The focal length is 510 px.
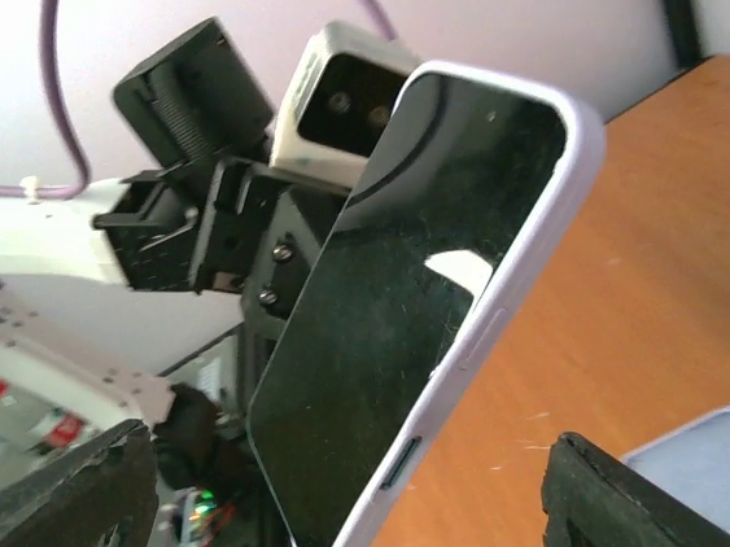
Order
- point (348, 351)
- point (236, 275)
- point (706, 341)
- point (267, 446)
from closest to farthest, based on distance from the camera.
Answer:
1. point (348, 351)
2. point (267, 446)
3. point (236, 275)
4. point (706, 341)

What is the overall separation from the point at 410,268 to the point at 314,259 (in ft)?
0.203

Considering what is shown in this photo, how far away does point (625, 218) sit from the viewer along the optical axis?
0.560m

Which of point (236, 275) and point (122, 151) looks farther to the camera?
point (122, 151)

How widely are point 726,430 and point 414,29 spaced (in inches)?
21.62

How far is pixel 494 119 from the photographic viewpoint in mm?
123

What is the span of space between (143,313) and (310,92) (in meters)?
0.728

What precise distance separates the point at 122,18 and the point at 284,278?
53.4 cm

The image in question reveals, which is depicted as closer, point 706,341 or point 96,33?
point 706,341

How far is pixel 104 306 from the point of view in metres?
0.800

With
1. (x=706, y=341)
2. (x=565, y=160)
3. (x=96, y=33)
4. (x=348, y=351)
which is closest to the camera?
(x=565, y=160)

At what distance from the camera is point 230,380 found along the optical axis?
75.2cm

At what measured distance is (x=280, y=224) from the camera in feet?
0.675

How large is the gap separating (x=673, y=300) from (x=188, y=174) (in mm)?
427

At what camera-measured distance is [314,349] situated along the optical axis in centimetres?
16.7

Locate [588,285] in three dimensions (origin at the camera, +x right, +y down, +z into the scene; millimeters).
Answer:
(228, 13, 526)

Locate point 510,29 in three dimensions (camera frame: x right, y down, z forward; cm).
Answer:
(19.2, -32.4, 67.5)

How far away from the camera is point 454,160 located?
0.132 metres

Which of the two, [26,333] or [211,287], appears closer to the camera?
[211,287]

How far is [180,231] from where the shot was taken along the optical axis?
294mm

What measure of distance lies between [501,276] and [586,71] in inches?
29.12

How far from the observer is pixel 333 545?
14.0cm

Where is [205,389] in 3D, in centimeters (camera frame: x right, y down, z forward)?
(-24.6, 17.9, 77.1)
